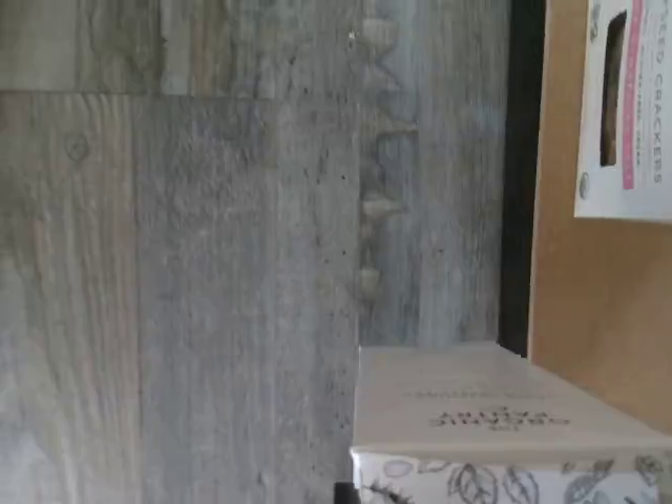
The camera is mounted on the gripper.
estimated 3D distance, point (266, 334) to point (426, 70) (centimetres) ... 20.0
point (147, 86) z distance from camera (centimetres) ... 39.6
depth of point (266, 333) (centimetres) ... 41.6
